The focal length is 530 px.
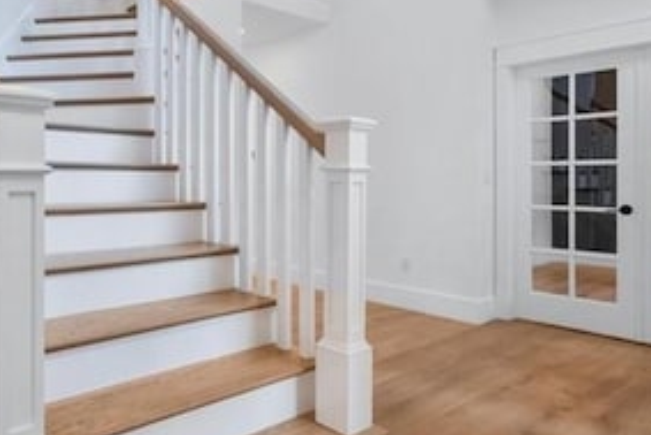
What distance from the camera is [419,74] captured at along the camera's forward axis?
14.3ft

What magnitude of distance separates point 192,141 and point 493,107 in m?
2.54

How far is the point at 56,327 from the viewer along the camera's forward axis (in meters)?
1.52

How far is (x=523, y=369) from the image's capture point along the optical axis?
129 inches

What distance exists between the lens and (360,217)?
72.0 inches

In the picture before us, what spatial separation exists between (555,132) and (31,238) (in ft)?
13.0

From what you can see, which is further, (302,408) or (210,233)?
(210,233)

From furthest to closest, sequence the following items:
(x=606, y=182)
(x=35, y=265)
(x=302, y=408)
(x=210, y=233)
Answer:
1. (x=606, y=182)
2. (x=210, y=233)
3. (x=302, y=408)
4. (x=35, y=265)

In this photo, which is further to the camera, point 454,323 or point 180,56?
point 454,323

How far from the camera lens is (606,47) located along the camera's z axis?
3.89 metres

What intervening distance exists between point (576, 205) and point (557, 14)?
4.16 feet

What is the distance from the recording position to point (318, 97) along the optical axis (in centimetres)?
488

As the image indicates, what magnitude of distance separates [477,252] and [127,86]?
268 centimetres

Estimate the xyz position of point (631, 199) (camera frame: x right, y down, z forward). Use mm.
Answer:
(1755, -134, 4000)

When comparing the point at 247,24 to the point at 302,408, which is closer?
the point at 302,408

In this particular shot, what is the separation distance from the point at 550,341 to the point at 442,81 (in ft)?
6.16

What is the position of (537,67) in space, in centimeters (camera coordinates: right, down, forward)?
(133, -105, 421)

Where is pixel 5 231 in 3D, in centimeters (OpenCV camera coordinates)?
(-63, 3, 92)

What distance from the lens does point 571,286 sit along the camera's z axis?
421cm

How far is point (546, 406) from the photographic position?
281 centimetres

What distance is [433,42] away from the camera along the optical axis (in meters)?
4.29

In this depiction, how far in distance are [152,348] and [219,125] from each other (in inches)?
40.7

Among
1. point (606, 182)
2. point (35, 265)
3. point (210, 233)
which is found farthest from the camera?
point (606, 182)
